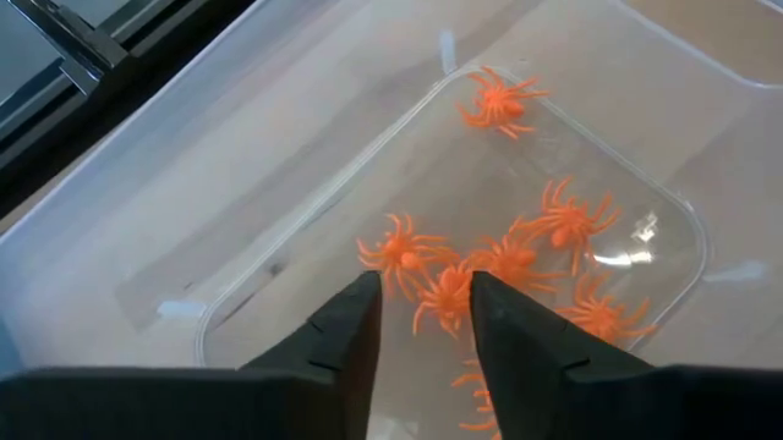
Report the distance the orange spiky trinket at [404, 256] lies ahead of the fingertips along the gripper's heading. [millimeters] 45mm along the approach axis.
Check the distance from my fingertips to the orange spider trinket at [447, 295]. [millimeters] roughly 41mm
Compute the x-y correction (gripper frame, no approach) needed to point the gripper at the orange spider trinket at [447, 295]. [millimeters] The in-plane displacement from the gripper axis to the orange spider trinket at [447, 295] amounts to 10mm right and 21mm down.
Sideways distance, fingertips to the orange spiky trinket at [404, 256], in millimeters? 6mm left to line up with the orange spiky trinket at [404, 256].
